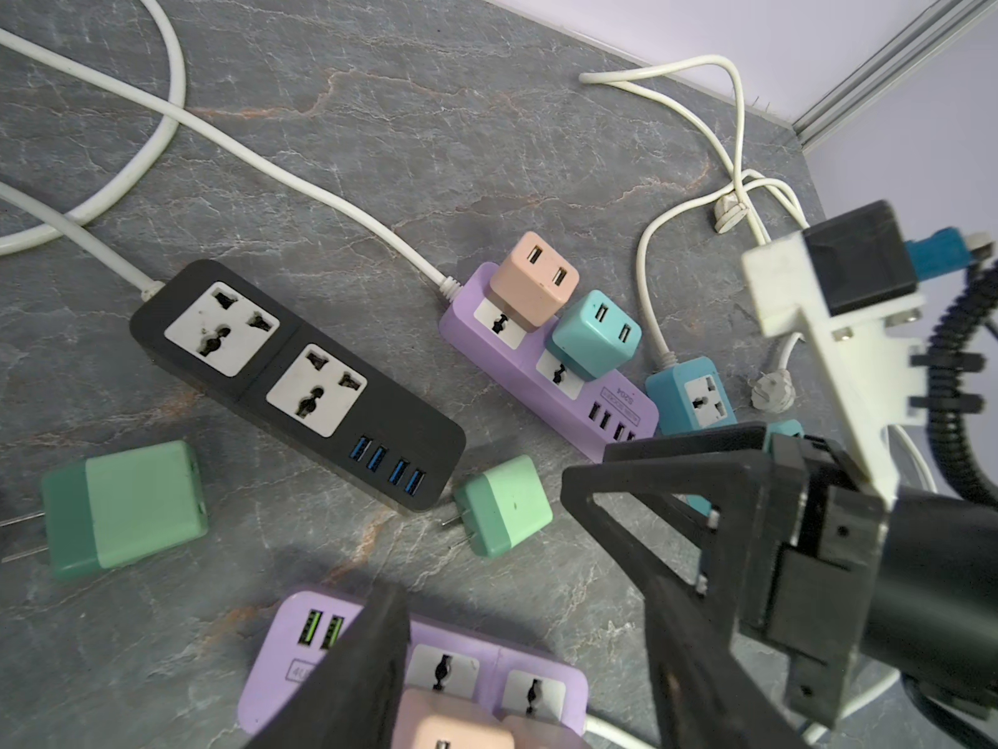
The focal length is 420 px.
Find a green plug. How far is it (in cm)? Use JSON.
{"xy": [501, 500], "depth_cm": 23.5}
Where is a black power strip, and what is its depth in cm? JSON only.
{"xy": [214, 331], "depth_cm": 19.7}
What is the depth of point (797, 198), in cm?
55.3
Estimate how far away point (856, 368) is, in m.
0.139
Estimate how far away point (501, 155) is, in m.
0.349
